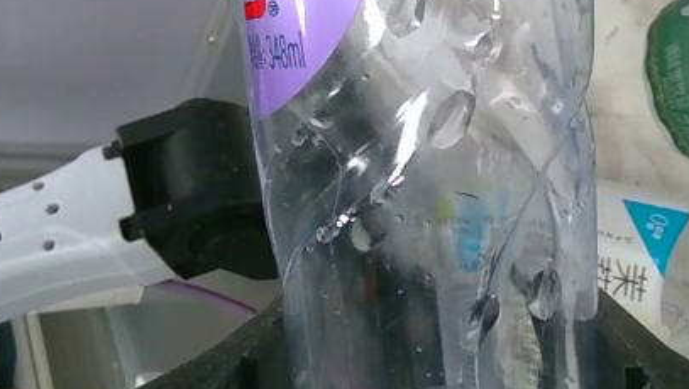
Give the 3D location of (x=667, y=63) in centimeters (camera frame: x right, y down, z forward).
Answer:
(10.5, -4.3, 22.7)

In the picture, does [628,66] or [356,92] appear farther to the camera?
[628,66]

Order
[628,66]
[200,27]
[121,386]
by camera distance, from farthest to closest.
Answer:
[121,386]
[200,27]
[628,66]

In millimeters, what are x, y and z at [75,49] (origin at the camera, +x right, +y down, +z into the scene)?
(-222, -122, 672)

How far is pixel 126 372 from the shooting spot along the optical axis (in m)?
0.896

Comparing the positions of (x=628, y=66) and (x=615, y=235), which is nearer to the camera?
(x=615, y=235)

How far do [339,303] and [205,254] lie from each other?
29.2cm

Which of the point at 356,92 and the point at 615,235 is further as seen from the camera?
the point at 615,235

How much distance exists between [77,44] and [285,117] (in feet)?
2.025

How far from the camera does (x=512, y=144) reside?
3.96 inches

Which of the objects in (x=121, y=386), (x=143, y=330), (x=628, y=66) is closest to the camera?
(x=628, y=66)

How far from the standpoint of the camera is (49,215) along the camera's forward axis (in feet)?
1.268

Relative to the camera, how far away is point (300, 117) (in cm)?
10.1

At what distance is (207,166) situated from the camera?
15.14 inches

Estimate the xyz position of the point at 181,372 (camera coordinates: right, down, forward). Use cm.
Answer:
(-2.2, 2.5, 10.6)

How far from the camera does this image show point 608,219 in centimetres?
25.7

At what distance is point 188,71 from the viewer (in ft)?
2.397

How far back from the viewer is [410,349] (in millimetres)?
103

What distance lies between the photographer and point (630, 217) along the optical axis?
0.252 m

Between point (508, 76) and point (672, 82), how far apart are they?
0.496 ft

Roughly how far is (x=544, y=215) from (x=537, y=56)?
0.075 feet

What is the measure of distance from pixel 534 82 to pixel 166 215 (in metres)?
0.293

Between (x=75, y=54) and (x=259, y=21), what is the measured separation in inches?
24.47
